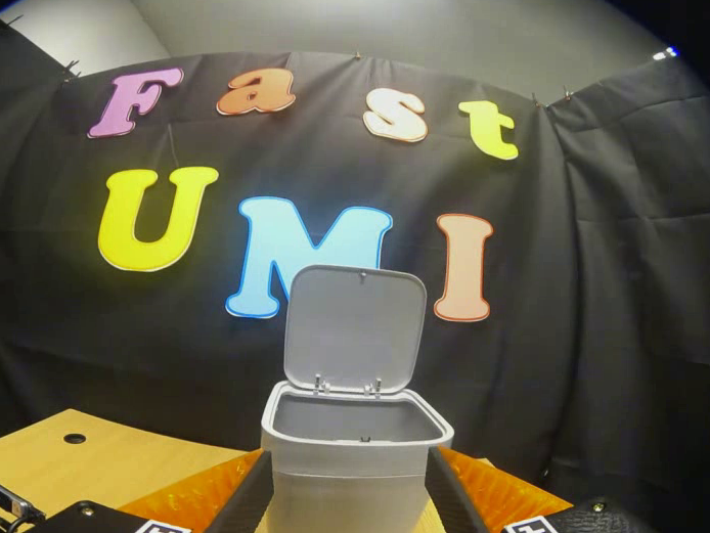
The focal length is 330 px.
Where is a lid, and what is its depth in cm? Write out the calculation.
Position in the image: (356, 307)
Opposite edges: (287, 323), (419, 336)
Span in pixels = √((419 - 287)² + (336 - 323)²) = 133 px
True span ≈ 19.0 cm
Distance = focal length · true span / span in pixels = 330 · 19.0 / 133 = 47.1 cm
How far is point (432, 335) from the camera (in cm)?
75.6
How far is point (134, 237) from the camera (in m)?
0.627
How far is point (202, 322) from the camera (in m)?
0.666
